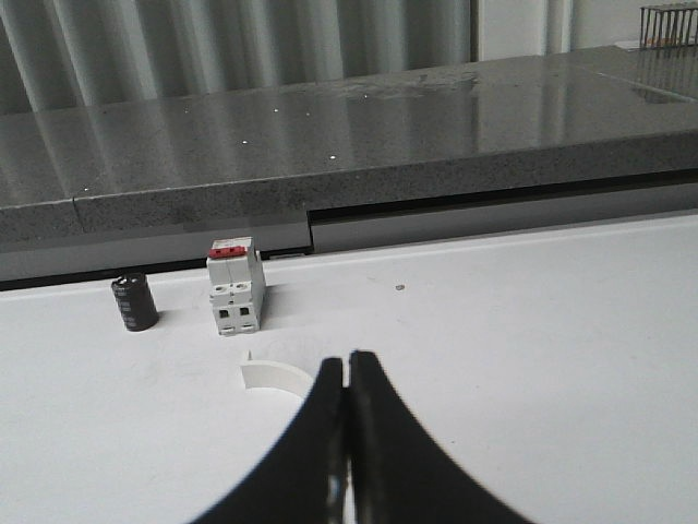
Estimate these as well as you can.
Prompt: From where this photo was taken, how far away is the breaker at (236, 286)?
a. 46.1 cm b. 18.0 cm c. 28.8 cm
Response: a.

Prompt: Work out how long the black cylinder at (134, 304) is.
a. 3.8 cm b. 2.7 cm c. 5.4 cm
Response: c.

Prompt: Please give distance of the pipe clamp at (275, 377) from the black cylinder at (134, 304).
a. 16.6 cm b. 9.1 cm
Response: a.

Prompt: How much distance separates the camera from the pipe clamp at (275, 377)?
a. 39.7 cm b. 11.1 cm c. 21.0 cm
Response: a.

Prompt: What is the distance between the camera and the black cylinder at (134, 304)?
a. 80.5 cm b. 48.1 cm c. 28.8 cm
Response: b.

